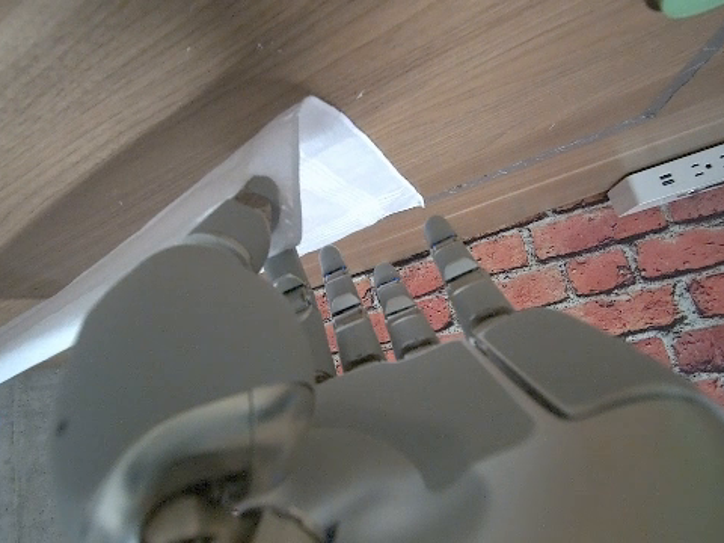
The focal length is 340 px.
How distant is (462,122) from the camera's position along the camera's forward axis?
0.935ft

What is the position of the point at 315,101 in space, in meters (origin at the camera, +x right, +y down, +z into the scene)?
(-0.029, -0.095, 0.205)

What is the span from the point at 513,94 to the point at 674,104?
8.56 inches

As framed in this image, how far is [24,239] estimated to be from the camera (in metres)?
0.239

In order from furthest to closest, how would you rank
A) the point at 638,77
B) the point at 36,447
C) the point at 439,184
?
the point at 36,447
the point at 439,184
the point at 638,77

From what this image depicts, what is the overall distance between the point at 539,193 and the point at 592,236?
180 millimetres

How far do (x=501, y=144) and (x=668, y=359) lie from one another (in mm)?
488

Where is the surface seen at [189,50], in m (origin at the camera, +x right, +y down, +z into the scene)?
(-0.081, -0.095, 0.149)

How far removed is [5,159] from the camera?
0.166 meters

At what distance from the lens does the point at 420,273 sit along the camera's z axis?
2.266 feet

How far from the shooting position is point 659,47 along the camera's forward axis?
27.3 cm

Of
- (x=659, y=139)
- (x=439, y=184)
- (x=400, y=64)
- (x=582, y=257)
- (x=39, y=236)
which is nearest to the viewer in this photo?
(x=400, y=64)

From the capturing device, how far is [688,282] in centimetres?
60.4

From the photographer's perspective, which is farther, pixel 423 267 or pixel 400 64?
pixel 423 267

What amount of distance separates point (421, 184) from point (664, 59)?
0.191 metres

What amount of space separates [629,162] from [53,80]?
0.625m

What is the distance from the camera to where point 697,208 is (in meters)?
0.615

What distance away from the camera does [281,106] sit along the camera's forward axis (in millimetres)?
201

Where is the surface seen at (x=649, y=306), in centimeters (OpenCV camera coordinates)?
(45.2, 5.4, 61.1)

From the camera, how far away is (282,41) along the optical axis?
6.40 inches

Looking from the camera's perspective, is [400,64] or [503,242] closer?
[400,64]

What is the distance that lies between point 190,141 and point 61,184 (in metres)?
0.094

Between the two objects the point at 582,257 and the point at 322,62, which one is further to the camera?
the point at 582,257
